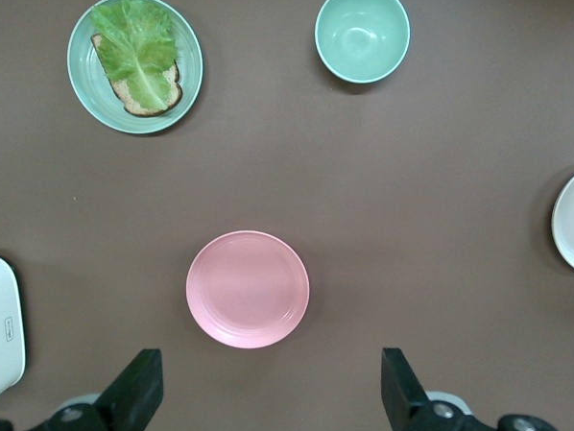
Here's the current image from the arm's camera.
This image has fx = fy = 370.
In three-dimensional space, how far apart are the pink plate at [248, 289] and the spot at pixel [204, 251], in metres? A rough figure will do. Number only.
0.10
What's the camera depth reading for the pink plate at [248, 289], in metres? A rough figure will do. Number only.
0.63
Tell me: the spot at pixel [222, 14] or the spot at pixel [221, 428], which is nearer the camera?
spot at pixel [222, 14]
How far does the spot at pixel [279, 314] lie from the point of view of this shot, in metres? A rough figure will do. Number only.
0.63
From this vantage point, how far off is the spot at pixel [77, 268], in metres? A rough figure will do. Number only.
0.62
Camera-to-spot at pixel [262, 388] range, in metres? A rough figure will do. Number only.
0.65
